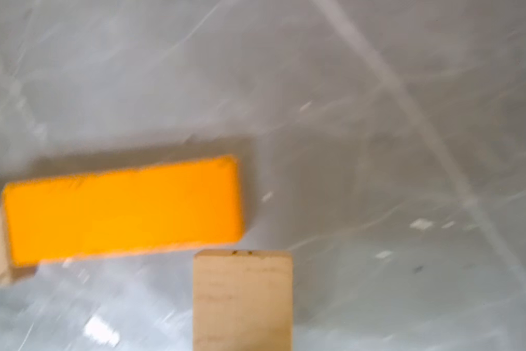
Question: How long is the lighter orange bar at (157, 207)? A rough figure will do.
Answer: It's about 9 centimeters long.

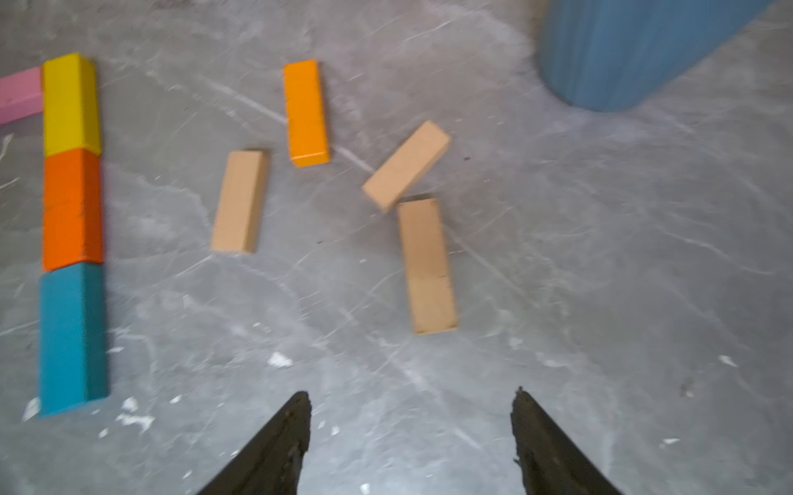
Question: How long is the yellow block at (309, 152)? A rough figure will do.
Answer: It's about 9 centimeters long.

